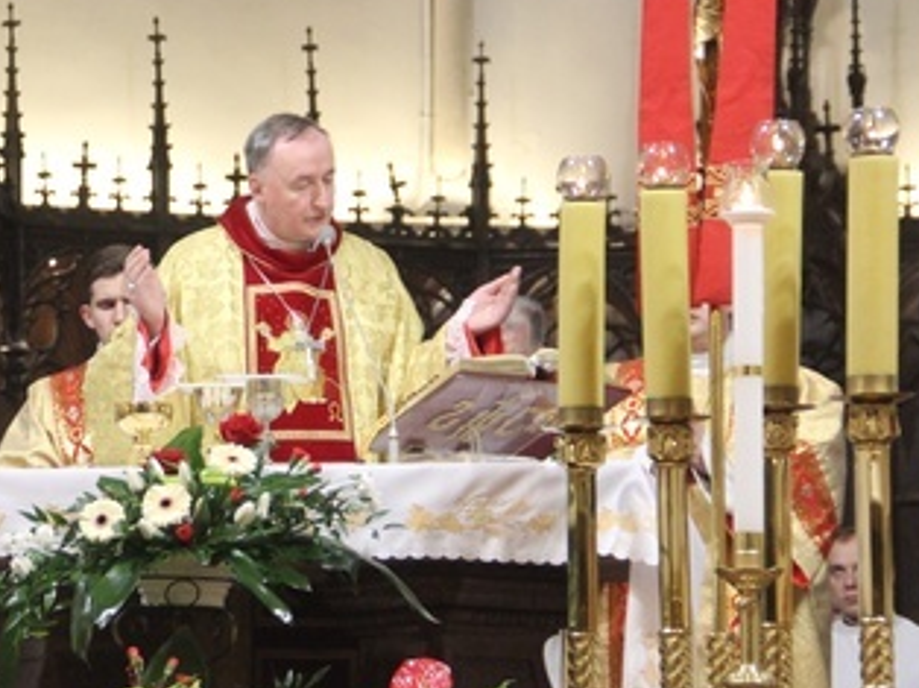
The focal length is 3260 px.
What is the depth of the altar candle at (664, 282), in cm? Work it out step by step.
Endpoints: (661, 188), (667, 399)
Actual size ≈ 31.2 cm
Size in pixels = √((667 − 661)² + (399 − 188)²) = 211 px
Distance from the camera = focal length × actual size ÷ size in pixels = 3260 × 31.2 ÷ 211 = 482.0 cm
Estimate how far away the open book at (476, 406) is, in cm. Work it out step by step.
Endpoints: (371, 445), (557, 428)
Actual size ≈ 33.7 cm
Size in pixels = √((557 − 371)² + (445 − 428)²) = 187 px
Distance from the camera = focal length × actual size ÷ size in pixels = 3260 × 33.7 ÷ 187 = 587.5 cm
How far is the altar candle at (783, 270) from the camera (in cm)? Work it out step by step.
Endpoints: (783, 169), (782, 389)
Actual size ≈ 33.0 cm
Size in pixels = √((783 − 782)² + (389 − 169)²) = 220 px
Distance from the camera = focal length × actual size ÷ size in pixels = 3260 × 33.0 ÷ 220 = 489.0 cm
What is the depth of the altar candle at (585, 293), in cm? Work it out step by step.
Endpoints: (582, 201), (581, 409)
Actual size ≈ 31.6 cm
Size in pixels = √((582 − 581)² + (409 − 201)²) = 208 px
Distance from the camera = focal length × actual size ÷ size in pixels = 3260 × 31.6 ÷ 208 = 495.3 cm
